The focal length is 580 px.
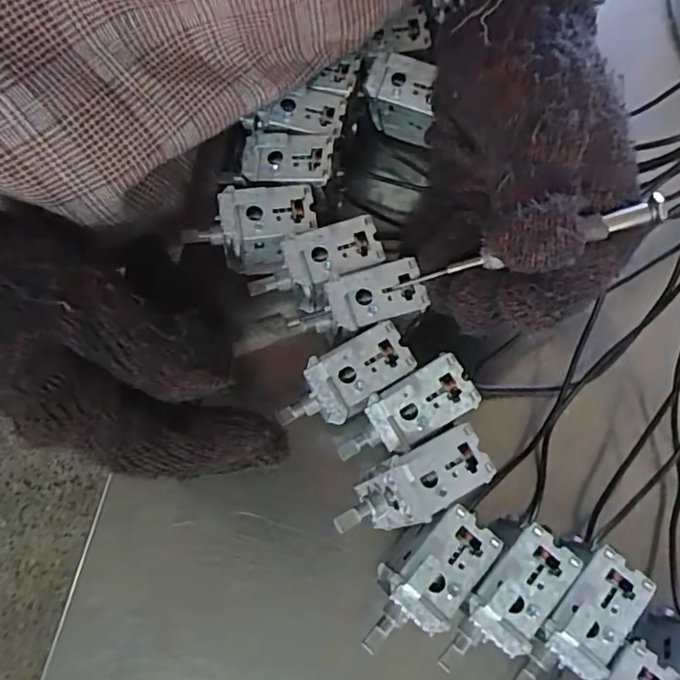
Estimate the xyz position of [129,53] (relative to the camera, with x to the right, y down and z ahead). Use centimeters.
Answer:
(-7.3, -9.9, 20.2)

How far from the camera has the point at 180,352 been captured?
19.6 cm

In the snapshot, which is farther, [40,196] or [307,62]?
[307,62]

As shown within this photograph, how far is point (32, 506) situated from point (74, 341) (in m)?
1.13

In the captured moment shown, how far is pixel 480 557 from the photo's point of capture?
195mm

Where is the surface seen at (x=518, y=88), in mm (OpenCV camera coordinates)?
(64, -91, 211)

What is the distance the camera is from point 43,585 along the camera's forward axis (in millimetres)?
1084

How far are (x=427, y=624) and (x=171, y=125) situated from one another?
0.626 ft

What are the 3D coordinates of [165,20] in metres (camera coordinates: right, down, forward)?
(-0.061, -0.112, 0.204)

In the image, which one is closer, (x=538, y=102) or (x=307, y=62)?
(x=538, y=102)

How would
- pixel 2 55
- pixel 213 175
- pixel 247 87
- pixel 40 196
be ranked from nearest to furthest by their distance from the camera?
1. pixel 2 55
2. pixel 40 196
3. pixel 247 87
4. pixel 213 175

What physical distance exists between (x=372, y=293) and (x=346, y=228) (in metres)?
0.03

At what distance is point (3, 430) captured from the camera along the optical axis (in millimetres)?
1217

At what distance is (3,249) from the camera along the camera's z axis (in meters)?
0.20

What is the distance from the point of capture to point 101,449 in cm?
19.5

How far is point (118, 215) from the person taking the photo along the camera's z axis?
0.22 metres

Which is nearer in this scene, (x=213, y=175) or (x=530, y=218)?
(x=530, y=218)

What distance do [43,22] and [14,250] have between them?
0.237ft

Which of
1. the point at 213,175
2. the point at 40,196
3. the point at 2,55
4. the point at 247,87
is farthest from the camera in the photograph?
the point at 213,175

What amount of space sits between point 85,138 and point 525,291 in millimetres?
156

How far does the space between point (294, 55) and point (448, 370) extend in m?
0.14

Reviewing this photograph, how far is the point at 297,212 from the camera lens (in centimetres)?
24.2

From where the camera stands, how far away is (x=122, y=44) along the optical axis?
0.20 meters
